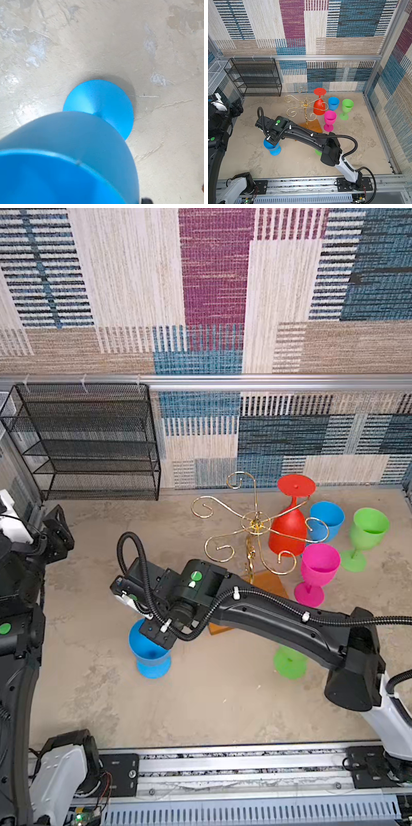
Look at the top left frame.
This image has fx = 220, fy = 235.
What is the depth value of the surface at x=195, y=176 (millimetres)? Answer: 251 mm.
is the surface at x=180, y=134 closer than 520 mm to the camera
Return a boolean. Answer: True
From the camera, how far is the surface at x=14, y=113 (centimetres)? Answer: 26.1 cm or so.
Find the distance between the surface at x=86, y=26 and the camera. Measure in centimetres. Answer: Roughly 24.4 cm from the viewpoint.
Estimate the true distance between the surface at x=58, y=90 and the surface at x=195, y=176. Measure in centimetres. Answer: About 18.4 cm.
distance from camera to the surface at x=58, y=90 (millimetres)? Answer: It's 254 mm away.
